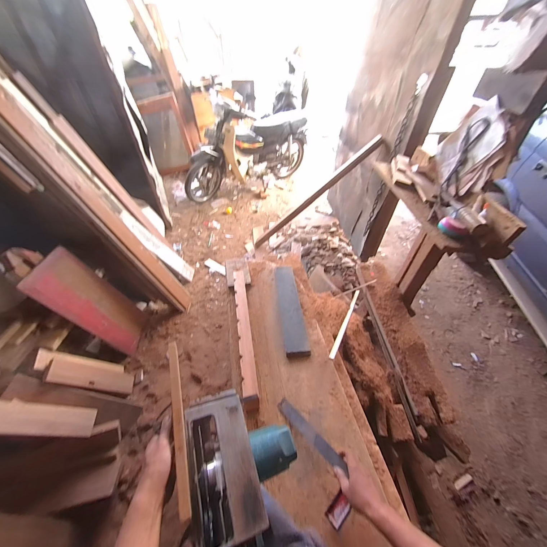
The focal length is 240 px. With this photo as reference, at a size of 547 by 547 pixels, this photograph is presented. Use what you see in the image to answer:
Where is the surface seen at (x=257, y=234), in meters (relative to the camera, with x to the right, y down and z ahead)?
(-0.180, -0.429, 2.632)

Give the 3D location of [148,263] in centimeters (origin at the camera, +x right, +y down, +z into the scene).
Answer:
(-85.7, -6.8, 160.8)

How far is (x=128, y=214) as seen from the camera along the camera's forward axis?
1665mm

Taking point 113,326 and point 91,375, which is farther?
point 113,326

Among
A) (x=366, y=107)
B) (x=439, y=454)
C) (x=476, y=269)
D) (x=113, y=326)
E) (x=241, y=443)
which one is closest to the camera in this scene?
(x=241, y=443)

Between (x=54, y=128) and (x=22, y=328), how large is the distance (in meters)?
1.125

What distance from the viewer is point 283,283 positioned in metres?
1.145

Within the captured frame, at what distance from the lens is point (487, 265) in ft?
6.954

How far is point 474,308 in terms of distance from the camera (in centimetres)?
197.6

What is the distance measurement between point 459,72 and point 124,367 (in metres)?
2.705

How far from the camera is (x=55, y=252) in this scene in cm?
124.5

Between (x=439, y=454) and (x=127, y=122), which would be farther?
(x=127, y=122)

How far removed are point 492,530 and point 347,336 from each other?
3.872 feet

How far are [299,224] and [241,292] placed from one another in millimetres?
2025

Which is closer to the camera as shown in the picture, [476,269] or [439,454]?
[439,454]

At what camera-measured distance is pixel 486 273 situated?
2150 mm

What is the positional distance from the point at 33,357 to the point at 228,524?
1.325 metres

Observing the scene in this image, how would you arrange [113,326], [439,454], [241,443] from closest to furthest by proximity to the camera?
1. [241,443]
2. [439,454]
3. [113,326]

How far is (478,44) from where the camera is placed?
1.303m

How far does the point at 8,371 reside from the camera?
1026 millimetres

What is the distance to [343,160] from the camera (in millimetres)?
2264

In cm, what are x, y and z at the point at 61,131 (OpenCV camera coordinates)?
(-124.5, -82.8, 137.7)

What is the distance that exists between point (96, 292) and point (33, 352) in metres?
0.392
